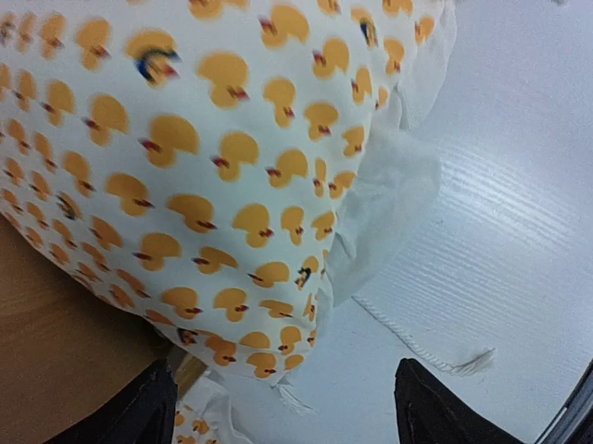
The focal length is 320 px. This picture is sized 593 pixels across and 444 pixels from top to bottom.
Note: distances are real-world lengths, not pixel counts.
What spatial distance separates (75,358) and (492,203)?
0.300 metres

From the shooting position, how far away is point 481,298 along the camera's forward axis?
0.215 meters

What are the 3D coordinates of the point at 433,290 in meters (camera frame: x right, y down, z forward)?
(0.113, 0.058, 0.223)

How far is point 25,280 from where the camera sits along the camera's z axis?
140 mm

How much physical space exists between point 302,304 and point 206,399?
0.188 meters

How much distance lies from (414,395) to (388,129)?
0.184m

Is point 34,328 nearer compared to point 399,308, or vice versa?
point 34,328

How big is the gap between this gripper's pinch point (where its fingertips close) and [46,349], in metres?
0.139

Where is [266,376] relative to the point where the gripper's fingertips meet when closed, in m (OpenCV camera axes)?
(-0.011, 0.030, 0.056)

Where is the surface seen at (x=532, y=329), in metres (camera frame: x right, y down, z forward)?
(0.214, 0.099, 0.206)

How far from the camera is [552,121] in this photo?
0.622ft

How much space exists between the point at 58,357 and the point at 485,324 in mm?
302

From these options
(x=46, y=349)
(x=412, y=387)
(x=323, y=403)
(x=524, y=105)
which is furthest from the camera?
(x=323, y=403)

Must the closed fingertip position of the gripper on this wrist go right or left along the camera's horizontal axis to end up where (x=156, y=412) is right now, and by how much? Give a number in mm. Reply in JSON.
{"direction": "left", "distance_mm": 39}

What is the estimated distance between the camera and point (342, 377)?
0.243 metres

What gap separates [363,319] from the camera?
236 millimetres

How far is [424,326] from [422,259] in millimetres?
56

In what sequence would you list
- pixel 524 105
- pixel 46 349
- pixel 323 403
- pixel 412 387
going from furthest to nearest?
pixel 323 403
pixel 524 105
pixel 46 349
pixel 412 387

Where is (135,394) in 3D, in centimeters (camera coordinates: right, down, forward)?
(-4.0, 4.7, 6.8)

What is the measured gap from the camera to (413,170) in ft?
0.715

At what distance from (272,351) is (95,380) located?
0.103 meters

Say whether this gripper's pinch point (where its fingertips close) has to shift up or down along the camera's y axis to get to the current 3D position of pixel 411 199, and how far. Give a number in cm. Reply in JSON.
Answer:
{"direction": "up", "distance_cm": 6.6}

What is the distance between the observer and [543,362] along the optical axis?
0.669 feet

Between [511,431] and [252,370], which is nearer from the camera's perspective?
[252,370]

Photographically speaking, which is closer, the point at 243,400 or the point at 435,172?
the point at 435,172

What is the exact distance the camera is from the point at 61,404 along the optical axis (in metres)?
0.114

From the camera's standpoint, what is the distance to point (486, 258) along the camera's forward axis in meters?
0.212
